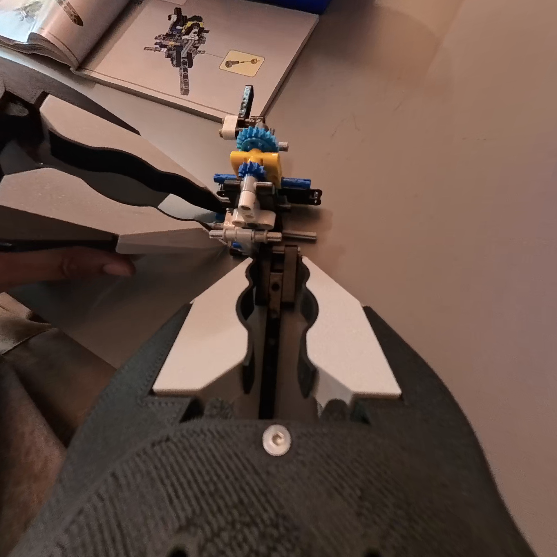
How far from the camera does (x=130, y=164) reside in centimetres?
13.1

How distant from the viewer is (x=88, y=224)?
0.342ft

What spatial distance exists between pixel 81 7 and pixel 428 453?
0.375 meters

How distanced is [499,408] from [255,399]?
0.438 ft

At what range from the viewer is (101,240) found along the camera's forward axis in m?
0.106

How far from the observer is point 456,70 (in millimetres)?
178

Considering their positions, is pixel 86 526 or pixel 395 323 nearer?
pixel 86 526

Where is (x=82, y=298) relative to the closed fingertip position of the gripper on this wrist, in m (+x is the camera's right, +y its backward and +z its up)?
(-0.140, -0.015, -0.029)

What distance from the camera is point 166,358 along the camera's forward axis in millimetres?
72

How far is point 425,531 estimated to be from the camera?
0.039 metres

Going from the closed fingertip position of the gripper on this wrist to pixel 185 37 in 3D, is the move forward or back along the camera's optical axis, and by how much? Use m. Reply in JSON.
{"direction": "forward", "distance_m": 0.062}

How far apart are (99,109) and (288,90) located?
0.457ft

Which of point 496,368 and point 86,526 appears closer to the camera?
point 86,526

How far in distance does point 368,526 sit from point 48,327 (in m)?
0.224

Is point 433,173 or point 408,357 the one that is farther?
point 433,173

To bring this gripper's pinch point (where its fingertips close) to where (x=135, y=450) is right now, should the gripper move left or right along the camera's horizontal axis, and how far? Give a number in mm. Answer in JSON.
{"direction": "left", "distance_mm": 30}

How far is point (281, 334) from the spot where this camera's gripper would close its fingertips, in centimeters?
5.0

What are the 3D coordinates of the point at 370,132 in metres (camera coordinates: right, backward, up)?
(0.069, -0.175, 0.109)

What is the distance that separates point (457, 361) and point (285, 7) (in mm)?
318

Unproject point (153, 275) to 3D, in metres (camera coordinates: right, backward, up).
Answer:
(-0.089, -0.166, 0.002)

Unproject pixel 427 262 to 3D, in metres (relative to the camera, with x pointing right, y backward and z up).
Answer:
(0.094, -0.148, 0.010)

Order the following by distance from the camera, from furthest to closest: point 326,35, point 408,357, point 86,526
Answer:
1. point 326,35
2. point 408,357
3. point 86,526

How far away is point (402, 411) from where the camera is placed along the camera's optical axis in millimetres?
59

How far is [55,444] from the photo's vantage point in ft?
0.477

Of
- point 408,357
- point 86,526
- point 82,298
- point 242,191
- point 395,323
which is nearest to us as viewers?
point 86,526

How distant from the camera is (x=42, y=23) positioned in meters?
0.199
